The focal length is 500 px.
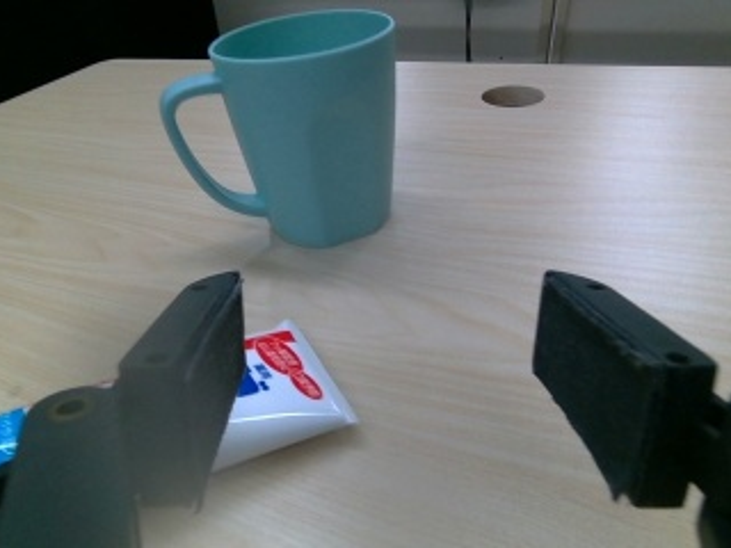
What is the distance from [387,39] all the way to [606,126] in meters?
0.208

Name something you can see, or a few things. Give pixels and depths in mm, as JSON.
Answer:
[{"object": "mug", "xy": [314, 126], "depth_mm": 218}, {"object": "tube", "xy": [282, 389], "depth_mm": 174}]

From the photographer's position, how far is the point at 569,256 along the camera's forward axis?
244 millimetres

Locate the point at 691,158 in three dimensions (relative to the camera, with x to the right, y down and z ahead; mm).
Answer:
(197, -70, 306)

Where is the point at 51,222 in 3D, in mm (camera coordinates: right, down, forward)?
(-208, -34, 319)

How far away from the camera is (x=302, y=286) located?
0.245m

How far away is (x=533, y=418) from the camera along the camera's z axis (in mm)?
177

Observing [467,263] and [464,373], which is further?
[467,263]

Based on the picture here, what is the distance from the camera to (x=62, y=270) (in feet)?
0.898

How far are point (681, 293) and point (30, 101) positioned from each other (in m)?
0.635

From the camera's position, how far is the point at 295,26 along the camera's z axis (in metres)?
0.264

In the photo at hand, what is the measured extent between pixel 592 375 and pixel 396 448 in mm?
104

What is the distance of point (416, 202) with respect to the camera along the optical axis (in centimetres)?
29.6

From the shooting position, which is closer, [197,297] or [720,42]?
[197,297]

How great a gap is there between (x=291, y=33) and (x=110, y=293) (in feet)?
0.553

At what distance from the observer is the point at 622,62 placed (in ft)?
4.354

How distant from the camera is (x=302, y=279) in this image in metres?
0.249

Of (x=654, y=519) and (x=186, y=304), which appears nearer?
(x=186, y=304)
